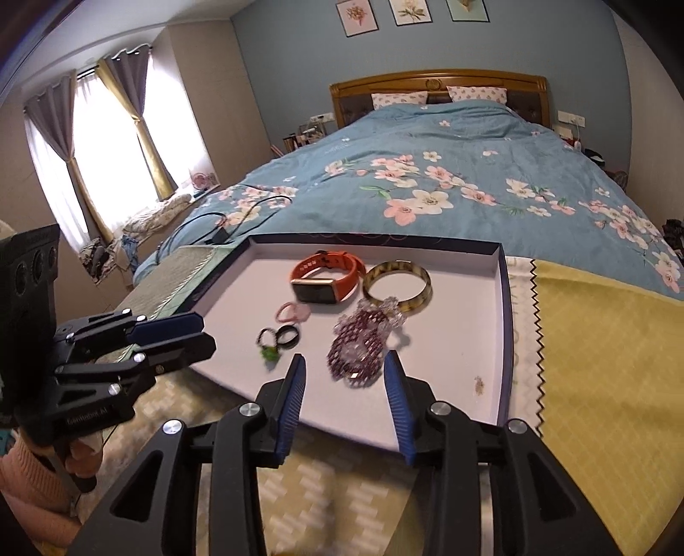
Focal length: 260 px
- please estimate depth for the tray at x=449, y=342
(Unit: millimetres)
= 182
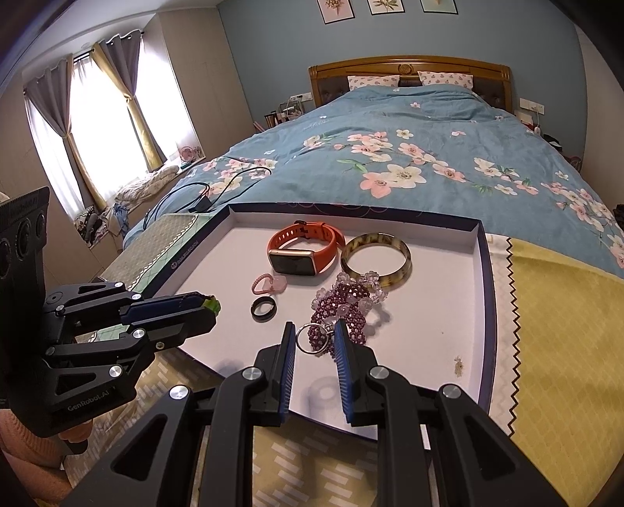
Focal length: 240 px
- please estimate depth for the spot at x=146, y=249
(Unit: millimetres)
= 353
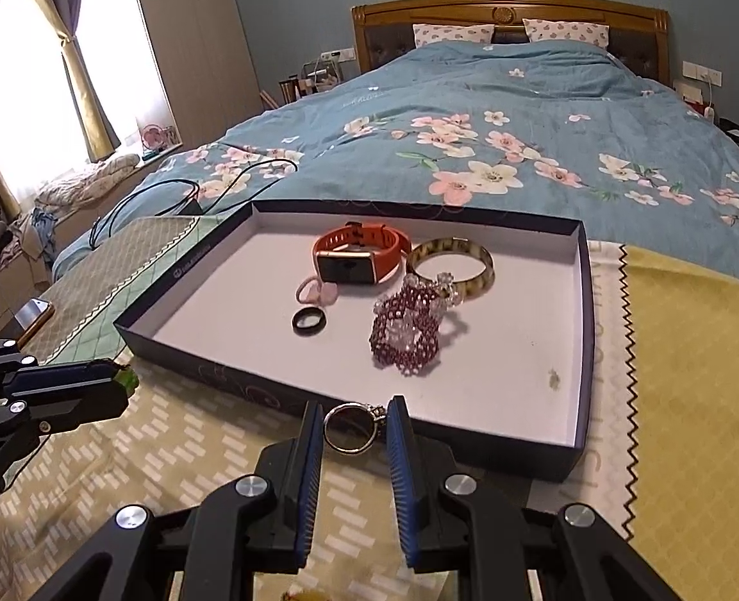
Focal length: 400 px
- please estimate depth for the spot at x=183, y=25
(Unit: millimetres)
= 1904
